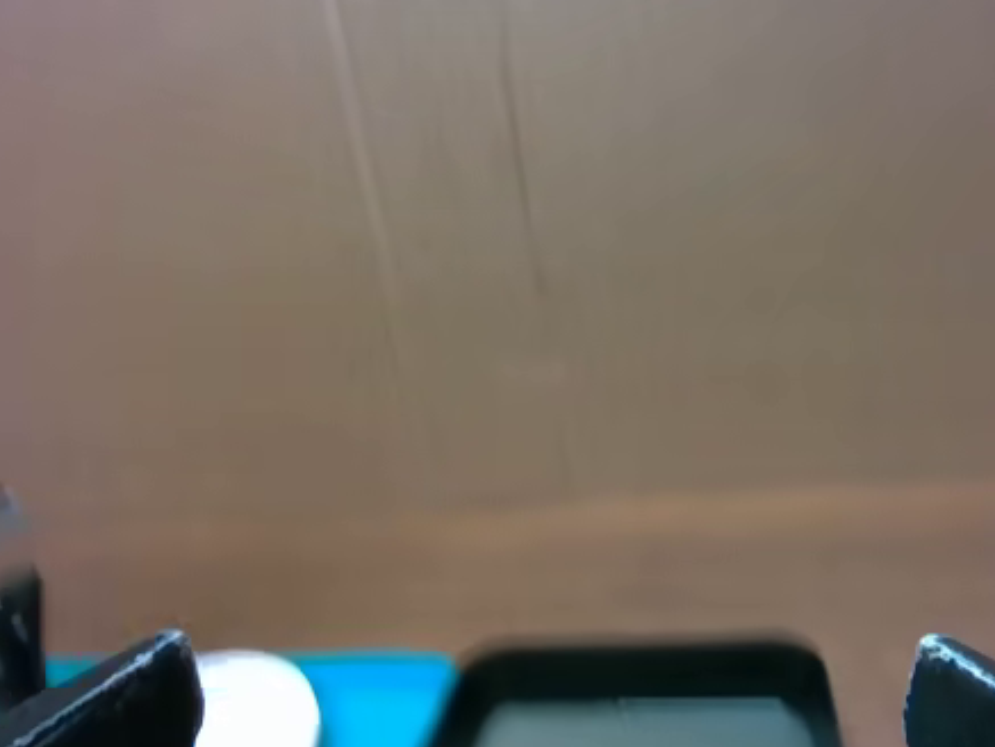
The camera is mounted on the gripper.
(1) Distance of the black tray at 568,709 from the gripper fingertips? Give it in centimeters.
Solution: 34 centimeters, roughly.
